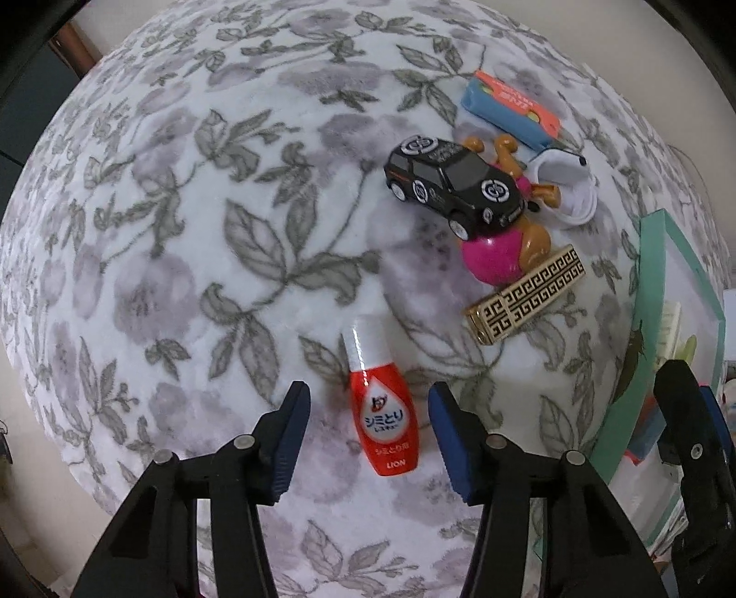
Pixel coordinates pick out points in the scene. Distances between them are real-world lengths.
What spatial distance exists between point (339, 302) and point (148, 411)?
0.455ft

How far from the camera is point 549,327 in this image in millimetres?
140

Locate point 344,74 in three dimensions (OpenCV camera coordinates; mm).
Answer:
(-16, -173, 147)

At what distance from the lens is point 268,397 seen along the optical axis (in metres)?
0.132

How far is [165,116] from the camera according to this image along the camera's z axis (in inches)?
5.55

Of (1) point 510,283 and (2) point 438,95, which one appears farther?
(2) point 438,95

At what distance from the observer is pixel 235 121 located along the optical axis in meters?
0.142

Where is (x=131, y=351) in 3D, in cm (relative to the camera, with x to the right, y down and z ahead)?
(-14.7, 2.3, 13.0)

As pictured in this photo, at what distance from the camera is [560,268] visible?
5.03 inches

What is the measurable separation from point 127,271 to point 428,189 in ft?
0.609

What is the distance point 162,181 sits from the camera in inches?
5.41

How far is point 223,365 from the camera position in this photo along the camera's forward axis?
0.132 metres

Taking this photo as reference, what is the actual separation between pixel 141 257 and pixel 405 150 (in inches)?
6.56

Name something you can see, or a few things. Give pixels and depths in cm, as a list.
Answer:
- red bottle (384, 414): 11.5 cm
- gold patterned case (527, 295): 12.6 cm
- black toy car (453, 182): 10.1 cm

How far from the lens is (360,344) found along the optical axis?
4.76 inches

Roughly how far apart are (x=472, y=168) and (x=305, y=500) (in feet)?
0.601
